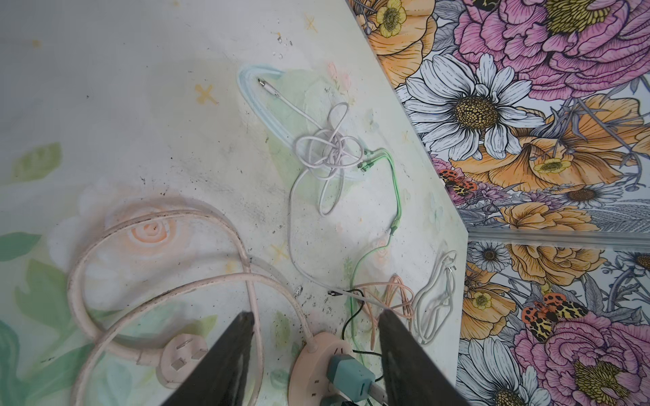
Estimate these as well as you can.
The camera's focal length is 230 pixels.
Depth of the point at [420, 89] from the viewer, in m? The point at [420, 89] sits about 0.553 m away.
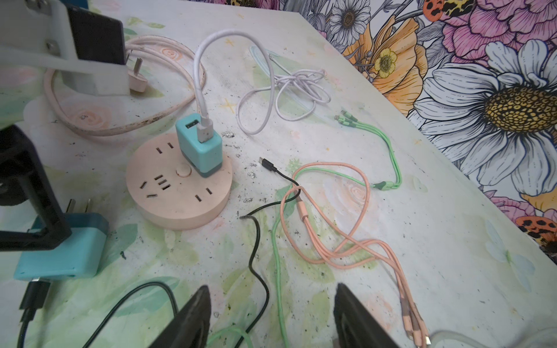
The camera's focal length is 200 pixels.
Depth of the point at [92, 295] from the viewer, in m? The point at [92, 295] sits about 0.158 m away.
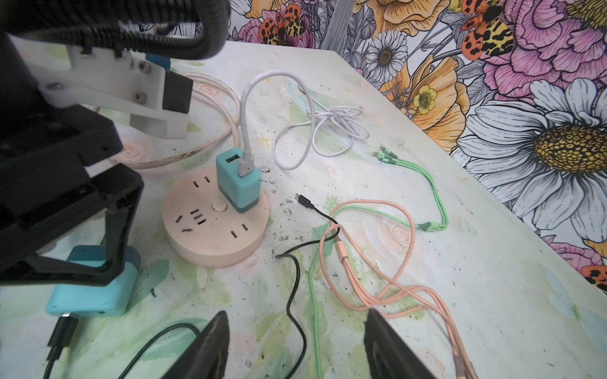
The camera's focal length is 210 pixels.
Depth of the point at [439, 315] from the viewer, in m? The point at [439, 315] sits about 0.254 m away.
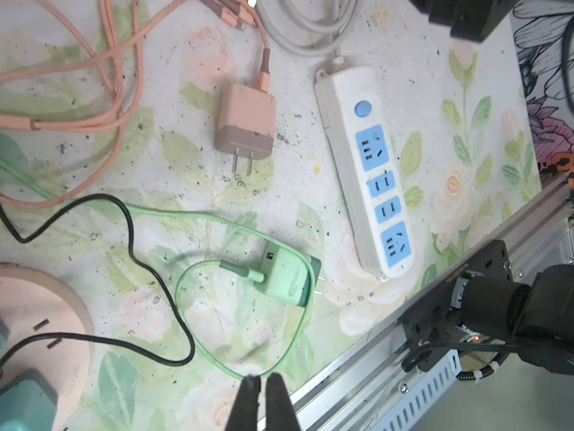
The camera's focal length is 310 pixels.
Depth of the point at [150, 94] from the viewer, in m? The point at [150, 94] sits about 0.223 m away.
